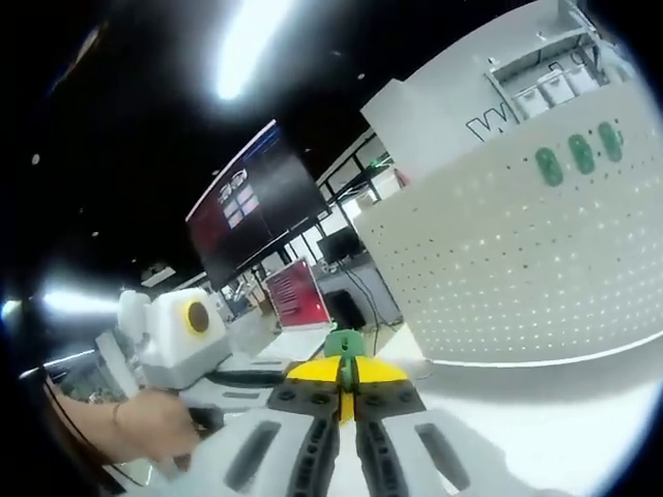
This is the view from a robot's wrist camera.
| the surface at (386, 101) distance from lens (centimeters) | 235.3 |
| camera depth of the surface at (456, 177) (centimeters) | 24.2 |
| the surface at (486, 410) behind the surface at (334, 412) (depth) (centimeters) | 17.4 |
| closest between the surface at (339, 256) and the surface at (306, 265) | surface at (306, 265) |
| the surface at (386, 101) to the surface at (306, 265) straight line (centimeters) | 272.7 |
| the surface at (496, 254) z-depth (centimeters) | 24.3 |
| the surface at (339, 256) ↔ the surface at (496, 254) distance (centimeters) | 280.8 |
